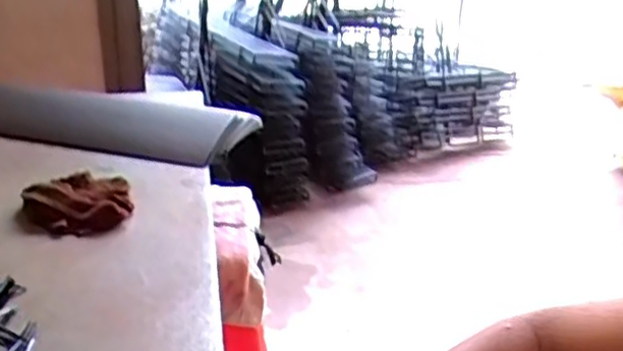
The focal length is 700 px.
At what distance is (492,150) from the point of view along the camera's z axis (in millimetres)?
2475

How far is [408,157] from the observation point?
2277 mm

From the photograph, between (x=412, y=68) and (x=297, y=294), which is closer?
(x=297, y=294)

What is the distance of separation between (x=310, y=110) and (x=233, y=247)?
0.87 meters

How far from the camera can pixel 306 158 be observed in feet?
6.67

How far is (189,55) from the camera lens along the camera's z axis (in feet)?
6.78

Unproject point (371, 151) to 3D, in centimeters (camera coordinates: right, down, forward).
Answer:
(18.9, -7.8, 221.9)

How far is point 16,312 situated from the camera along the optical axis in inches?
29.30

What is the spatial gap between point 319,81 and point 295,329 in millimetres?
670

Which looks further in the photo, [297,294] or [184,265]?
[297,294]

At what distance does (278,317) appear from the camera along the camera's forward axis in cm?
164.9

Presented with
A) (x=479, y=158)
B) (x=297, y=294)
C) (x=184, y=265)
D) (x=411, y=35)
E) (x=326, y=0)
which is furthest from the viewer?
(x=479, y=158)

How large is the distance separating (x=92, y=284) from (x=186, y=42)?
1.38 metres

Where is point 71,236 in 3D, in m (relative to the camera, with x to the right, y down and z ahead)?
(-0.306, 0.078, 0.885)

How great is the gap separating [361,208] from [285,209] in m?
0.22

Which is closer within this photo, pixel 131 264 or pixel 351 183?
pixel 131 264

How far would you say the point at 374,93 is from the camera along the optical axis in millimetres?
2161

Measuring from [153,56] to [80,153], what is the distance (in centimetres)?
143.9

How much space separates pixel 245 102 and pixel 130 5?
0.40 m

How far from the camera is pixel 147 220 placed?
93.2 centimetres

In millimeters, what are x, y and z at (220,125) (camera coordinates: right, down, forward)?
(-150, -82, 1148)

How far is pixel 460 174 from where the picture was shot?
7.587ft

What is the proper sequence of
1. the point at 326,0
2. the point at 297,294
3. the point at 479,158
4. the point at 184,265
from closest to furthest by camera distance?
the point at 184,265 → the point at 297,294 → the point at 326,0 → the point at 479,158
